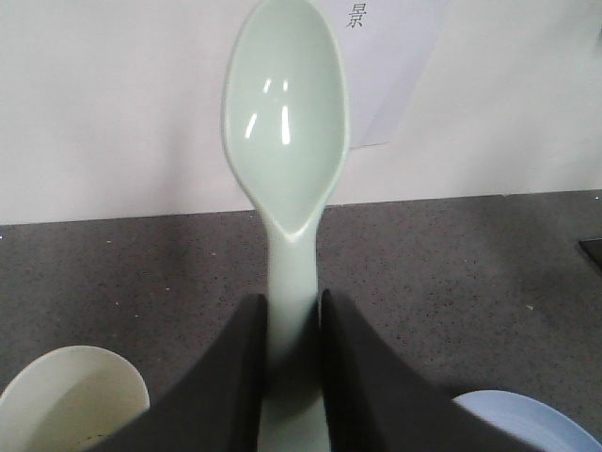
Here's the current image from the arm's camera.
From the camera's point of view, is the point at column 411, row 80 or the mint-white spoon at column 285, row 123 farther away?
point at column 411, row 80

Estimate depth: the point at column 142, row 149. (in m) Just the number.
0.50

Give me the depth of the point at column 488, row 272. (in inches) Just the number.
24

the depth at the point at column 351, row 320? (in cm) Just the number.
10

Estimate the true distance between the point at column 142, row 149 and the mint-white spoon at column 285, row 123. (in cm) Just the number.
40

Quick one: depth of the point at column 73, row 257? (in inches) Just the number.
20

